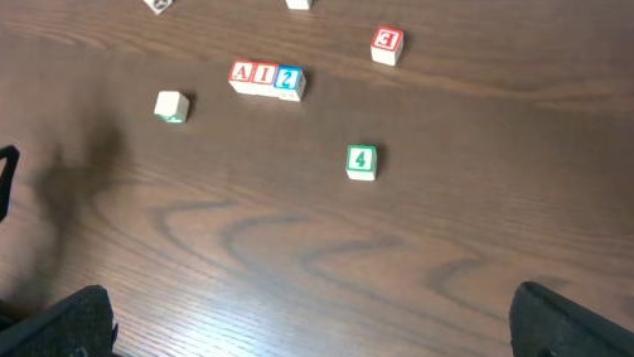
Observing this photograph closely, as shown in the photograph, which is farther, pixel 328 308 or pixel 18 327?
pixel 328 308

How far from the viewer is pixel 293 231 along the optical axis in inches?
18.34

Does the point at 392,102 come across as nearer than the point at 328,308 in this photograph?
No

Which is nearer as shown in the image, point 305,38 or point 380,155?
point 380,155

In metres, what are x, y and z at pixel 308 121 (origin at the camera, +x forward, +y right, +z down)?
(0.500, -0.011, -0.070)

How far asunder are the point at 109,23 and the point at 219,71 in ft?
0.728

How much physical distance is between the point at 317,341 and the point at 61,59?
55.9 centimetres

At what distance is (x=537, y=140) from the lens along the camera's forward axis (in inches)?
17.41

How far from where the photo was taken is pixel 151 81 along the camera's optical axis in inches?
22.22

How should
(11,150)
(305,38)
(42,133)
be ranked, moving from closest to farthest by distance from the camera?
(11,150), (305,38), (42,133)

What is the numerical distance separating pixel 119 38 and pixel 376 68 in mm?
392

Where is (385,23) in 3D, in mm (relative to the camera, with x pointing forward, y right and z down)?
(520, 87, -199)

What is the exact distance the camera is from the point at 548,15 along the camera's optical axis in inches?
18.89

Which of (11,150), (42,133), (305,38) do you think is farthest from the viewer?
(42,133)

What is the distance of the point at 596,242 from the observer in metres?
0.404

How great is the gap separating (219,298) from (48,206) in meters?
0.283

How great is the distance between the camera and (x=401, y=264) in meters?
0.433

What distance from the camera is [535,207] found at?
42.4 centimetres

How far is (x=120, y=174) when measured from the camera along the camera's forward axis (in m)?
0.531

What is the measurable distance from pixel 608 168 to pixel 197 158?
45.9 cm

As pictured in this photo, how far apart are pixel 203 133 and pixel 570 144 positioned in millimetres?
424

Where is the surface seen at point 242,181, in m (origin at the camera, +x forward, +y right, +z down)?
(0.495, -0.090, 0.003)

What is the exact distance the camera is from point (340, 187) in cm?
46.9
